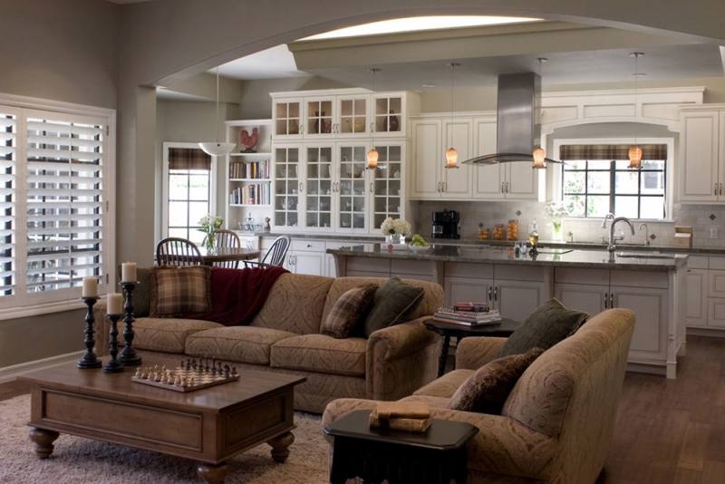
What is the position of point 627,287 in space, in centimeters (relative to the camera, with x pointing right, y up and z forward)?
(217, -37, 646)

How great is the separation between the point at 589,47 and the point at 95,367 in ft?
15.3

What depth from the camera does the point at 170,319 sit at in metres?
5.64

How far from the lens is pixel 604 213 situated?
9.66m

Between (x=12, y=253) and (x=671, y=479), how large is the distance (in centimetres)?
463

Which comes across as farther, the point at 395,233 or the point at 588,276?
the point at 395,233

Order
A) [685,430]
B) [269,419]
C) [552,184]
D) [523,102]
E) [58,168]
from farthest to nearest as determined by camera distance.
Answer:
[552,184] → [523,102] → [58,168] → [685,430] → [269,419]

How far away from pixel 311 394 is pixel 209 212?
6611 mm

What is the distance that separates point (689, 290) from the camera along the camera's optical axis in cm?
850

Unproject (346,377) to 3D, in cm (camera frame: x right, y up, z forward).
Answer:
(-10, -83, 485)

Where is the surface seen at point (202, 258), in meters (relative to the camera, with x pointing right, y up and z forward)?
(-1.50, -0.16, 7.41)

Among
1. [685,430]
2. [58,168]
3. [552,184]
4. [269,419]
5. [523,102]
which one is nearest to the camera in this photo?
[269,419]

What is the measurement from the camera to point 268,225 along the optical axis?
10.8 m

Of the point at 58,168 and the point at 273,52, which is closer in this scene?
the point at 58,168

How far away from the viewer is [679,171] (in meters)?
8.80

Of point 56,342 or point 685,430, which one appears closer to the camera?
point 685,430

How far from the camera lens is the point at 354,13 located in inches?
216

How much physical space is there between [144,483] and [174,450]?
10.3 inches

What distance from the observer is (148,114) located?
22.0 feet

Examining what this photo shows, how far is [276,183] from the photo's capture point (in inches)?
417

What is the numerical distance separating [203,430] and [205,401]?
0.14 meters

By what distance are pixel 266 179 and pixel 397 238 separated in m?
2.66

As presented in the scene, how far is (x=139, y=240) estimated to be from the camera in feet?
21.8
